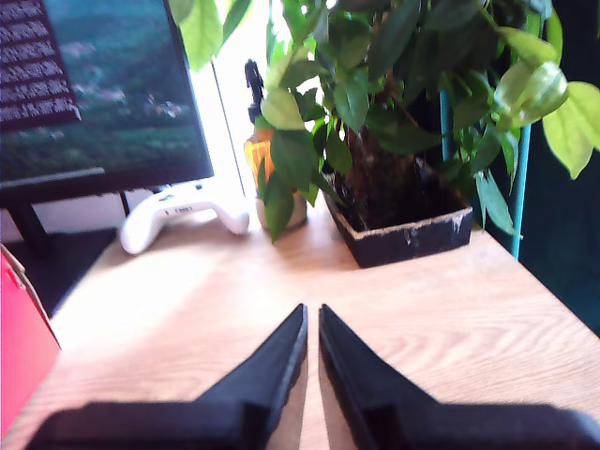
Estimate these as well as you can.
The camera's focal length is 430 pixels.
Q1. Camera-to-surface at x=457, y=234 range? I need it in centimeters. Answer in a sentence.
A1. The surface at x=457, y=234 sits about 42.4 cm away.

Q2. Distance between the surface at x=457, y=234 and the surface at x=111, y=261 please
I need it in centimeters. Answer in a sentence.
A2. My estimate is 39.8 cm.

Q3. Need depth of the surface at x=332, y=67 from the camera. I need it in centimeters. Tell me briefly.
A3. About 36.6 cm from the camera.

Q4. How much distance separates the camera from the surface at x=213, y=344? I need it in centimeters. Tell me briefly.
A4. Somewhere near 36.3 cm.

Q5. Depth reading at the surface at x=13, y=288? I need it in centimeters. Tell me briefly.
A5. Estimated at 33.4 cm.

